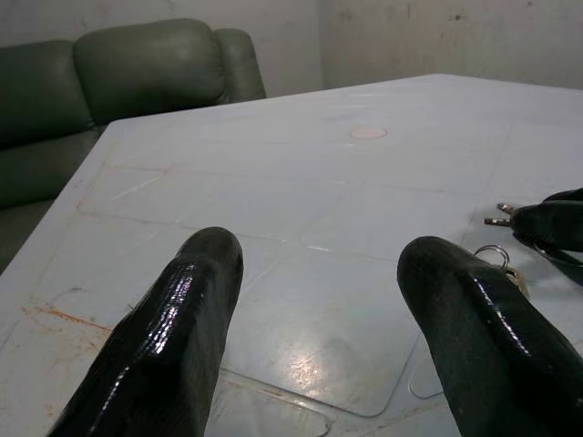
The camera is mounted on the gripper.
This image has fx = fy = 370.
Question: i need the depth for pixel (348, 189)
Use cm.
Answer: 35.5 centimetres.

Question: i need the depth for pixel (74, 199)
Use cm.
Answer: 41.6 centimetres.

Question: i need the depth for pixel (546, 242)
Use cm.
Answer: 22.6 centimetres.

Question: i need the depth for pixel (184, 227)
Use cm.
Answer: 32.4 centimetres.

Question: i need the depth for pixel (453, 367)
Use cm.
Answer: 7.7 centimetres.

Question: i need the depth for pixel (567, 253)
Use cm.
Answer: 22.1 centimetres.

